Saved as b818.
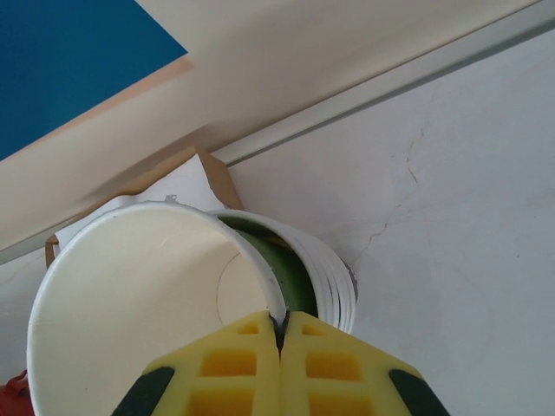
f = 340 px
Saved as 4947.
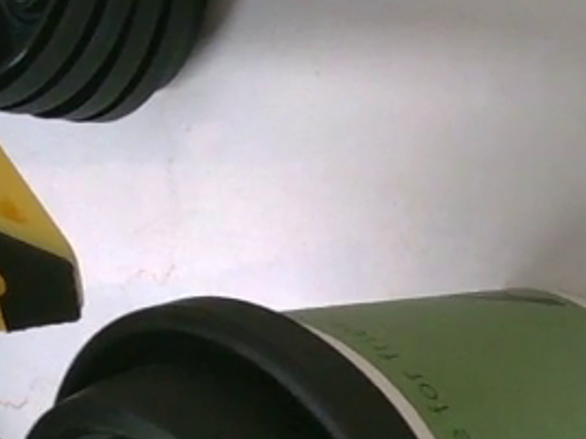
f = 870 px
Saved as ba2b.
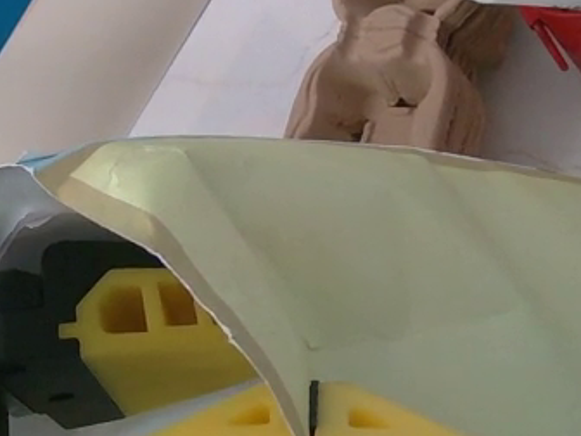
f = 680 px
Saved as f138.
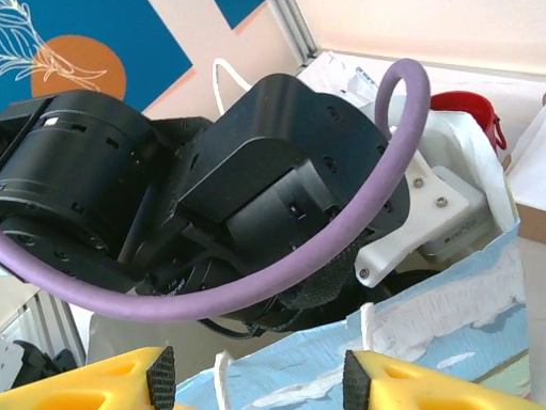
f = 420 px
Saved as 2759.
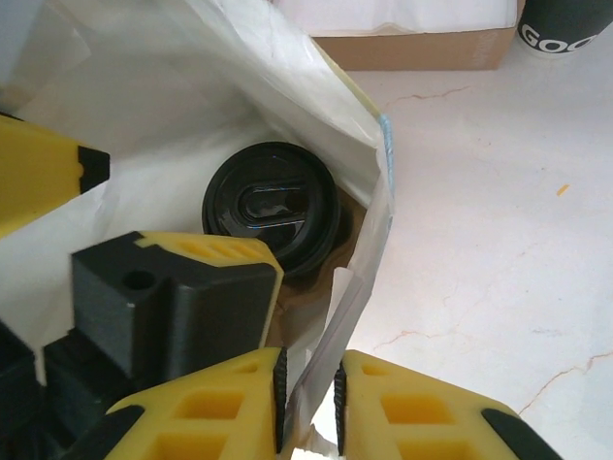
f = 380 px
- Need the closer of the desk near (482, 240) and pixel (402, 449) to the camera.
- That's pixel (402, 449).
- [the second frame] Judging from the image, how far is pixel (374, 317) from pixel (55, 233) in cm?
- Roughly 5.5 centimeters.
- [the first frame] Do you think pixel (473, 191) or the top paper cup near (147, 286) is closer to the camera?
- The top paper cup near (147, 286) is closer.
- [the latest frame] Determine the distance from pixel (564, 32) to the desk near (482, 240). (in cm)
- They're about 16.8 centimeters apart.
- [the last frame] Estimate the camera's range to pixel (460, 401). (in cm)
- The depth is 6.6 centimeters.
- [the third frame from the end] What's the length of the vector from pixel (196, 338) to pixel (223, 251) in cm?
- approx 5.8 centimeters
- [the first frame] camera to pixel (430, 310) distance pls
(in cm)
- Roughly 27.6 centimeters.
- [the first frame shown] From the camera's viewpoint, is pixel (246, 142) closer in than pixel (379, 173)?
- No
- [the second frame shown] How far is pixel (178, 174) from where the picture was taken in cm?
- Approximately 29.1 centimeters.
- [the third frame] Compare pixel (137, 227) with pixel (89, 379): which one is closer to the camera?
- That would be pixel (137, 227).
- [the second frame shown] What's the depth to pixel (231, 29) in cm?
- I'd say 26.6 centimeters.
